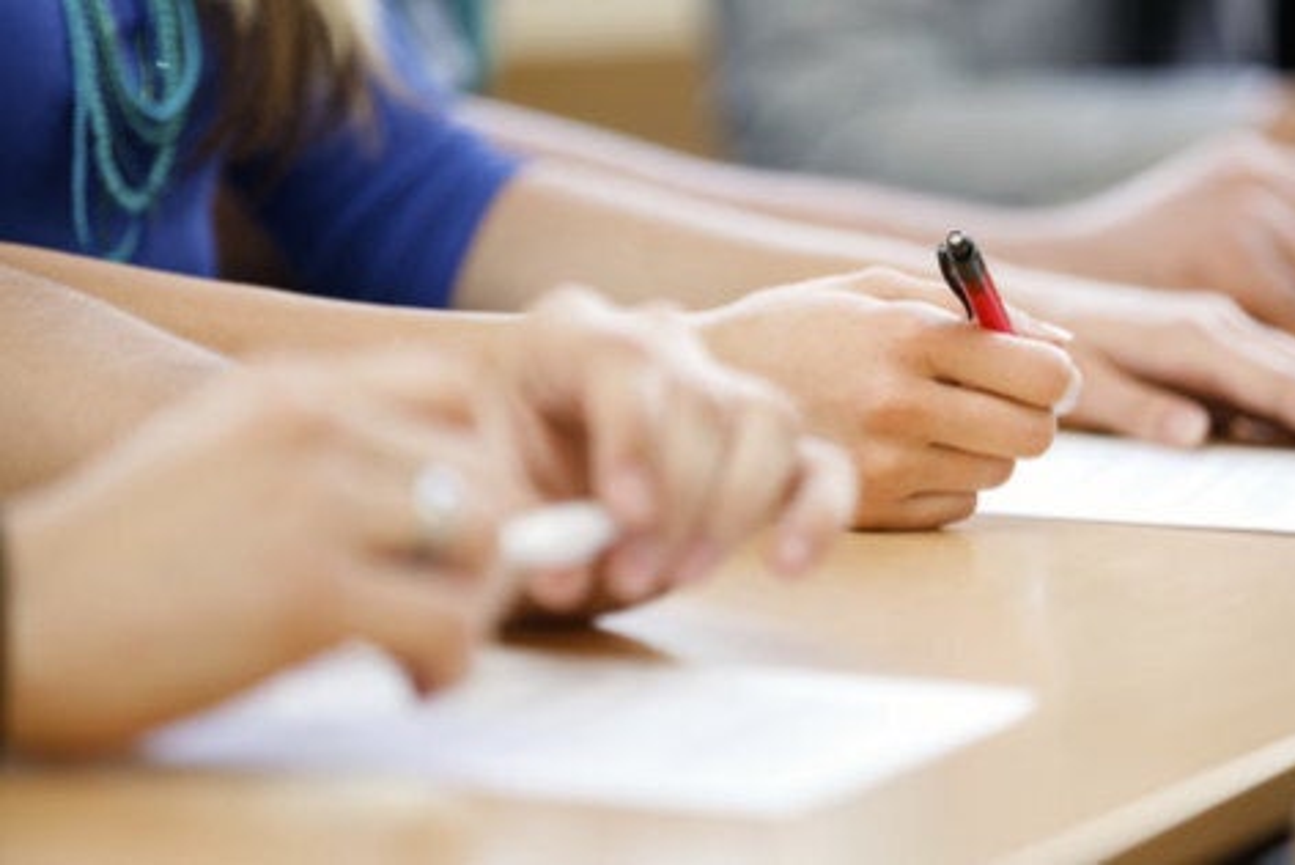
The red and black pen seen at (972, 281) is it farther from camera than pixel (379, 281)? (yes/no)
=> No.
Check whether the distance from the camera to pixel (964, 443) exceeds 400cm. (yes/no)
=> No.
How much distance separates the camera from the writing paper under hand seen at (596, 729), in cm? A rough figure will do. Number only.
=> 146
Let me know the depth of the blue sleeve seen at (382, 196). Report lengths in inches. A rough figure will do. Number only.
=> 87
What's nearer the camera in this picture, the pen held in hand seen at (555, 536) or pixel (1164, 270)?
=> pen held in hand seen at (555, 536)
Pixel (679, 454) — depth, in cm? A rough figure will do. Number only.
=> 147
